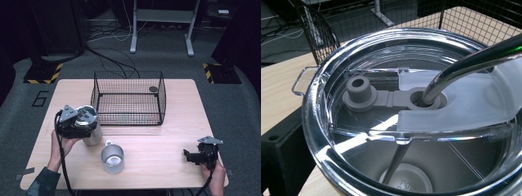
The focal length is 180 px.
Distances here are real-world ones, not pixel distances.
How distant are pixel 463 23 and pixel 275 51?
1.67m

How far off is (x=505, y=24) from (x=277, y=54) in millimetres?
1723

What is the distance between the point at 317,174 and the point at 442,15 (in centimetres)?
44.7

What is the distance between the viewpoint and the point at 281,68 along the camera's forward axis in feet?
1.33

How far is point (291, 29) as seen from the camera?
1.90m

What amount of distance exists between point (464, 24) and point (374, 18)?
1617 mm

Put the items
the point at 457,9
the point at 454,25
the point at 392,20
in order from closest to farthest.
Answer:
1. the point at 454,25
2. the point at 457,9
3. the point at 392,20

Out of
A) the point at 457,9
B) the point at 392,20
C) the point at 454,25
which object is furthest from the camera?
the point at 392,20

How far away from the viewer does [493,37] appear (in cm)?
48.3

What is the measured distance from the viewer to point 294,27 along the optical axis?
6.313ft

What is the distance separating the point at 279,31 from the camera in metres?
1.87

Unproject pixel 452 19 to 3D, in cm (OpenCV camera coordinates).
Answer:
(19.8, -25.6, 56.6)

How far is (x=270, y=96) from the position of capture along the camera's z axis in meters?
0.34

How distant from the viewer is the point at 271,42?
1725 mm

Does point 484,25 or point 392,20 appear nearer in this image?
point 484,25

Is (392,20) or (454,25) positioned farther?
(392,20)

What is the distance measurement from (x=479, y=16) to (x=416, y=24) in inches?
9.08

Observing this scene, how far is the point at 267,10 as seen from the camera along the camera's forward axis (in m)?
1.87

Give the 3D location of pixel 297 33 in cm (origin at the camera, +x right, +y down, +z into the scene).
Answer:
(-96.4, -65.6, 182.2)

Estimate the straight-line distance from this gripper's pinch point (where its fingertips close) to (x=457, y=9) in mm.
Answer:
656

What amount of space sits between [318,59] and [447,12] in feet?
1.55

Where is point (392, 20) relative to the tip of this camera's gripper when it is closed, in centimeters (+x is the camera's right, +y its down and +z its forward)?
(0.0, -85.6, 180.7)

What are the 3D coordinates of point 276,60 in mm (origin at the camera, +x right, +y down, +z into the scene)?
(-980, -316, 1516)

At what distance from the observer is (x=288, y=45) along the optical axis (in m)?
1.68

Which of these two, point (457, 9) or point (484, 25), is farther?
point (457, 9)
